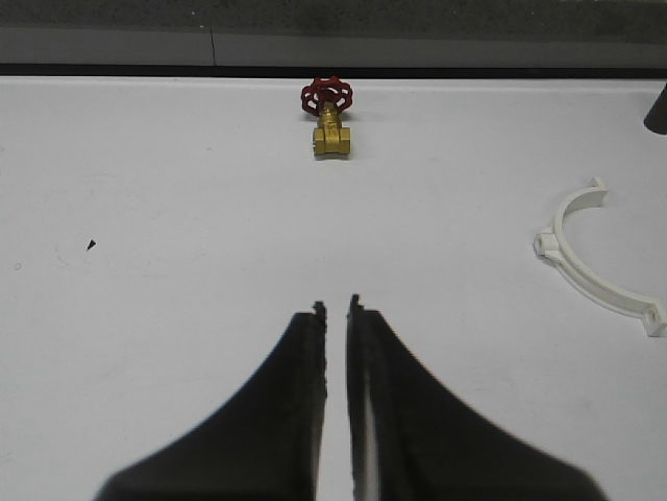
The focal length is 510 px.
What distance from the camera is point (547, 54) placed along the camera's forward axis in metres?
0.57

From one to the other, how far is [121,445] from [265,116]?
0.33 meters

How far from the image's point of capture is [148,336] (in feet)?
1.16

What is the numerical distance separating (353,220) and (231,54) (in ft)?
0.81

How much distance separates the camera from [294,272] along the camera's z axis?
1.301 ft

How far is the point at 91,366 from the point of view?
0.34 m

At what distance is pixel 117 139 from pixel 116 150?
0.02 metres

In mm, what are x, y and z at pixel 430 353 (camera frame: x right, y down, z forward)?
(68, 88, 358)

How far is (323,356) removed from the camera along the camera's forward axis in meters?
0.11

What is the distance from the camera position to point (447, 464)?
0.06m

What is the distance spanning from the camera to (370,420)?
81 millimetres

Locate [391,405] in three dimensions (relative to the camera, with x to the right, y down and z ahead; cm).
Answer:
(0.9, 2.7, 7.7)

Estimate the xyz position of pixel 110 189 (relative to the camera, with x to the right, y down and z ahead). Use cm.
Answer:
(-19.2, -3.2, 44.1)

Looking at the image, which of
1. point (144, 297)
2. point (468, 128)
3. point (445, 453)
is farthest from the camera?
point (468, 128)

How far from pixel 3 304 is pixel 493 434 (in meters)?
0.39

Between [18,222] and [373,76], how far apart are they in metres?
0.38

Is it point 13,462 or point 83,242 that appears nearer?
point 13,462

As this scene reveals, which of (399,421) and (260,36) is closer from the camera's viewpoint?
(399,421)

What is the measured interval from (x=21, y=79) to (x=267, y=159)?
11.09 inches

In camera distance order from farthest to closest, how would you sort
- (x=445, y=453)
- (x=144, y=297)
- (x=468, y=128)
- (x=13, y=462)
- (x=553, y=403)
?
(x=468, y=128)
(x=144, y=297)
(x=553, y=403)
(x=13, y=462)
(x=445, y=453)

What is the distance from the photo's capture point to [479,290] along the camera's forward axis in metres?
0.40

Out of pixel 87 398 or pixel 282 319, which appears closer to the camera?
pixel 87 398

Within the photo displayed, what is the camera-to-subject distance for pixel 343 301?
1.256 ft
